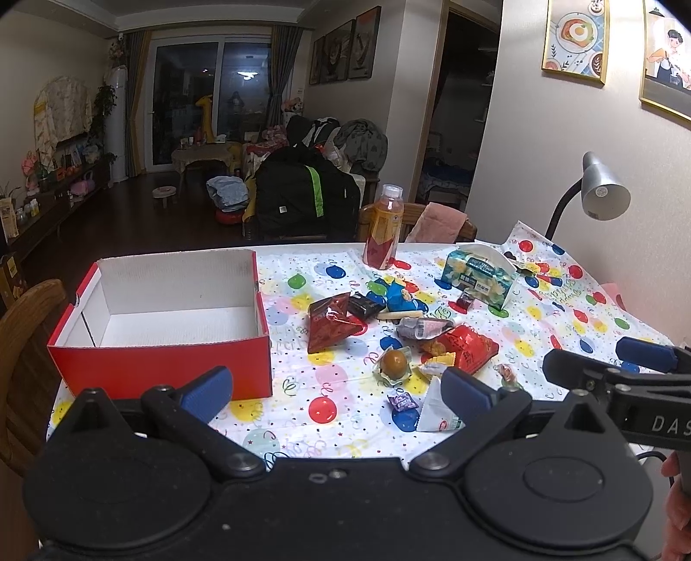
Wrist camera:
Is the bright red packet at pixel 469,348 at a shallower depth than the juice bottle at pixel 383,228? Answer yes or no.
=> yes
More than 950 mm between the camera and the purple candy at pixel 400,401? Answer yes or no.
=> no
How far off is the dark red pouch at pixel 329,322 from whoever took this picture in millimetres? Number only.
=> 475
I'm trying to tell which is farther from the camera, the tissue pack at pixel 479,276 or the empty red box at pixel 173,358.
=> tissue pack
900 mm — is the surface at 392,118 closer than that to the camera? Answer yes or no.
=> no
